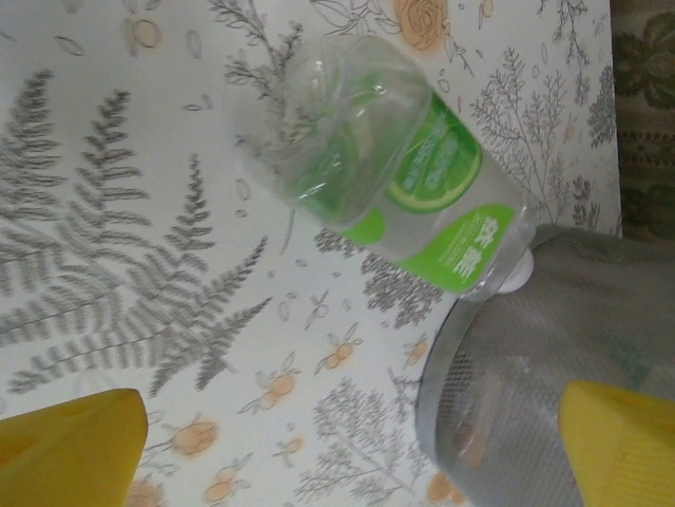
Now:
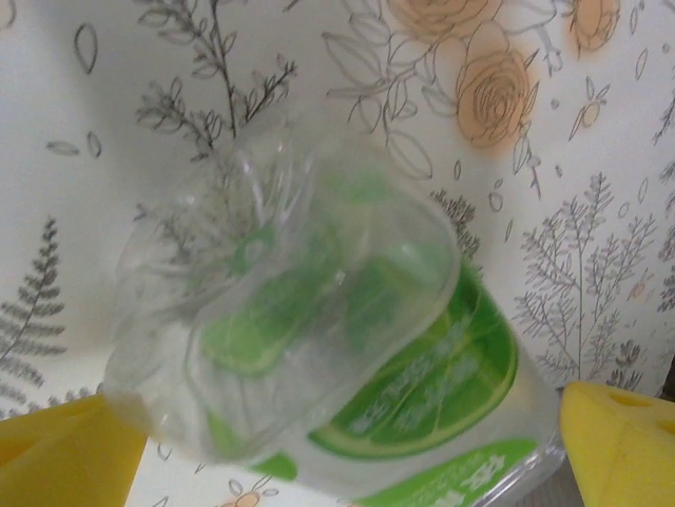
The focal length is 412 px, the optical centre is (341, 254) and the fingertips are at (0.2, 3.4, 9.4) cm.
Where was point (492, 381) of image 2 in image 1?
[469, 157]
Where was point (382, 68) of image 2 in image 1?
[349, 12]
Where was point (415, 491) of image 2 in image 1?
[448, 244]
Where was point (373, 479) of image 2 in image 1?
[422, 229]
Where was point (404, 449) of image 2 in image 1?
[434, 204]
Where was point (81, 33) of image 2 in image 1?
[191, 36]
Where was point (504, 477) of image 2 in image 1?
[502, 239]
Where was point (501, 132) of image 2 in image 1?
[432, 35]
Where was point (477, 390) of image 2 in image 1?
[462, 162]
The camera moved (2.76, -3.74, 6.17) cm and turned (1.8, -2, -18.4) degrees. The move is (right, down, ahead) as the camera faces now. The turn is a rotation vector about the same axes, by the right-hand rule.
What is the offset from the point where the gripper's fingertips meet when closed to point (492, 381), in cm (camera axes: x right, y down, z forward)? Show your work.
Same point in image 1: (469, 157)
Lens distortion: small
Corrected for the turn = (469, 157) rotated by (-1.8, 2, 18.4) degrees = (506, 217)
Shift in y = 217 − 381 = -164 px
Pixels from centre = 217 − 254 = -37 px
Depth = (focal length × move down − pixels from centre × move ahead) ÷ shift = (412 × (-3.74) − (-37) × 6.17) ÷ (-164) = (-1540.88 − (-228.29)) ÷ (-164) = -1312.59 ÷ (-164) = 8.0 cm
Right of the camera = (x − centre x) × depth ÷ focal length = (492 − 341) × 8.0 ÷ 412 = 2.9 cm
Down from the camera = (y − centre y) × depth ÷ focal length = (381 − 254) × 8.0 ÷ 412 = 2.5 cm
Offset = (right, down, depth) − fingertips = (2.9, 2.5, 8.0) − (0.2, 3.4, 9.4) = (2.7, -0.9, -1.4) cm
Would the fingertips close on that exact spot? maybe
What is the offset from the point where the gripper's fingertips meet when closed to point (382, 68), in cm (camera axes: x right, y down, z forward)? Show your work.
Same point in image 1: (349, 12)
Lens distortion: small
Corrected for the turn = (349, 12) rotated by (-1.8, 2, 18.4) degrees = (436, 45)
Shift in x = 436 − 382 = 54 px
Pixels from centre = 436 − 341 = 95 px
Depth = (focal length × move right − pixels from centre × move ahead) ÷ shift = (412 × 2.76 − 95 × 6.17) ÷ 54 = (1137.12 − 586.15) ÷ 54 = 550.97 ÷ 54 = 10.2 cm
Right of the camera = (x − centre x) × depth ÷ focal length = (382 − 341) × 10.2 ÷ 412 = 1.0 cm
Down from the camera = (y − centre y) × depth ÷ focal length = (68 − 254) × 10.2 ÷ 412 = -4.6 cm
Offset = (right, down, depth) − fingertips = (1.0, -4.6, 10.2) − (0.2, 3.4, 9.4) = (0.8, -8.0, 0.8) cm
Would the fingertips close on that exact spot? no
